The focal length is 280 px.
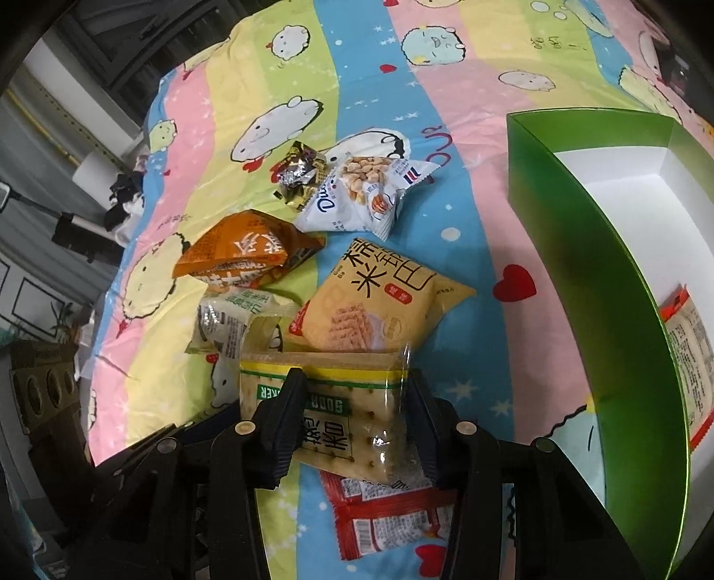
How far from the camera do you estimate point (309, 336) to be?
6.08 inches

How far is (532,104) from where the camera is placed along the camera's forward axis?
0.194 m

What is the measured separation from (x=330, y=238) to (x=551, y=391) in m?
0.180

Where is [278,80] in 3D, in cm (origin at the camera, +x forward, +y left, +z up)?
(35.1, 13.5, 39.6)

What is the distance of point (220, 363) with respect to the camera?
20.1 cm

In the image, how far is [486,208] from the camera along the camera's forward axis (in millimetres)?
169

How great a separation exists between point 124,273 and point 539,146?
1.737 feet

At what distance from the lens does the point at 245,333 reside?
167mm

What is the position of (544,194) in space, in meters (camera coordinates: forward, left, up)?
(0.109, -0.098, 0.057)

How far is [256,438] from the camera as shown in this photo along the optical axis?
7.3 cm

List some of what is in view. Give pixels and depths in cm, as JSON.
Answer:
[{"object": "green box", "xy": [580, 268], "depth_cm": 9.5}, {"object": "orange seed bag", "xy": [241, 250], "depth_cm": 14.9}, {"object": "white peanut bag", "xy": [371, 196], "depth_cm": 15.3}, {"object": "yellow rice-crisp bag", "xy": [379, 304], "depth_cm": 13.9}, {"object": "red packet", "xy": [388, 522], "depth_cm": 9.7}, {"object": "pale packet", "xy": [228, 321], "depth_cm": 17.5}]

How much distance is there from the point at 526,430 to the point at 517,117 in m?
0.167

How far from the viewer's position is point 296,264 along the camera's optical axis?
0.194m

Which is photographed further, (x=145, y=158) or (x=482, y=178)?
(x=145, y=158)

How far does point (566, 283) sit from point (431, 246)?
9.0cm

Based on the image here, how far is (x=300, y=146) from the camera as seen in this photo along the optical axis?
7.67 inches

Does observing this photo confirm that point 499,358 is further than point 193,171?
No

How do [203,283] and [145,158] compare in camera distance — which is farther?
[145,158]
